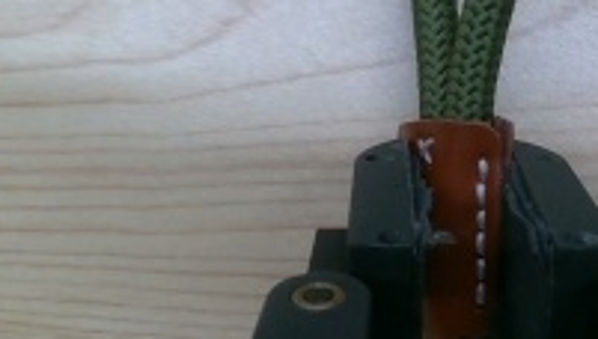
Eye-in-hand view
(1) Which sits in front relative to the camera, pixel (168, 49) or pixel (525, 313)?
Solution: Pixel (525, 313) is the nearer one.
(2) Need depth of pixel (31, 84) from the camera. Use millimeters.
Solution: Pixel (31, 84) sits about 140 mm away.
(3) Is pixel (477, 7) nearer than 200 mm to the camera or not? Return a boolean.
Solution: True
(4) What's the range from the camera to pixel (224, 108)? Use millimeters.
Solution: 132 mm from the camera.
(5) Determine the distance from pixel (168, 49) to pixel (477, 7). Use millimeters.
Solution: About 70 mm, straight-line.
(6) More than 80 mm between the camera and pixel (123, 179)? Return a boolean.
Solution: True
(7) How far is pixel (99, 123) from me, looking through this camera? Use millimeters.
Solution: 137 mm or so.
